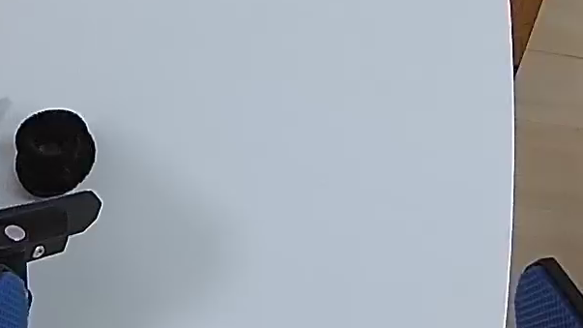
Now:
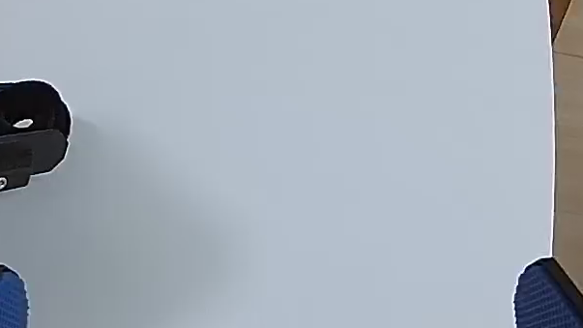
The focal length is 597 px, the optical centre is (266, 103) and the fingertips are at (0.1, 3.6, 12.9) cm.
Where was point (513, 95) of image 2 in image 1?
[474, 89]
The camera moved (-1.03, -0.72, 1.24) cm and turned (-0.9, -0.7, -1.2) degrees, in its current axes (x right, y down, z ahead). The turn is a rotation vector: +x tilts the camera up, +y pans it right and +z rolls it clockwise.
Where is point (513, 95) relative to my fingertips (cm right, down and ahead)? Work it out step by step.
Match in image 1: (474, 89)
Lens distortion: too large to triangulate
Depth ≈ 24.0 cm
Right of the camera ≈ 10.6 cm
Down from the camera ≈ -0.4 cm
From the fingertips = (right, down, depth) - fingertips = (10.6, -0.4, 24.0) - (0.1, 3.6, 12.9) = (10.5, -4.0, 11.1) cm
Is that point where the fingertips would close? no
